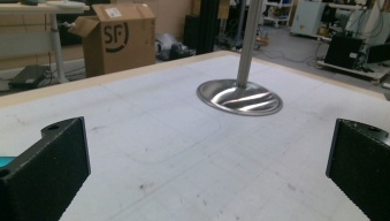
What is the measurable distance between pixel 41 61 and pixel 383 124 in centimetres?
264.1

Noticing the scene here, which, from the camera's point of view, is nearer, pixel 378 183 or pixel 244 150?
pixel 378 183

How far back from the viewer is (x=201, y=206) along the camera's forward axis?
218 millimetres

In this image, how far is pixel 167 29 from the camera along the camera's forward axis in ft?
10.802

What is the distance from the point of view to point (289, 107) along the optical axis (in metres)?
0.427

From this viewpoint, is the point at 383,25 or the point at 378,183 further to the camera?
the point at 383,25

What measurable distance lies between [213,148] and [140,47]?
1860mm

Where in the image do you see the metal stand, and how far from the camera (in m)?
(240,93), 0.433 m

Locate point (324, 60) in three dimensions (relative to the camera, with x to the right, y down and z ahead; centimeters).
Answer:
(152.1, -58.7, 300.3)

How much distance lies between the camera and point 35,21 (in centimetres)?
201.8

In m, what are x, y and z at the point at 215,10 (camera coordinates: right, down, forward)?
(0.116, -0.574, 1.438)

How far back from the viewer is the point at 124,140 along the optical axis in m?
0.293

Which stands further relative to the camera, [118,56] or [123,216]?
[118,56]

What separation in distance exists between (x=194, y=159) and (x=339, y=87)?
0.418 meters

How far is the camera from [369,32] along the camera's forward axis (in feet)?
9.924

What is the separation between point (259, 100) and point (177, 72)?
0.189 meters

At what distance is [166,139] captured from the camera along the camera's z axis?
304mm

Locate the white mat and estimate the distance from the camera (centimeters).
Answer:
(169, 166), 26.1 centimeters

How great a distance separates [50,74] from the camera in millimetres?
2044
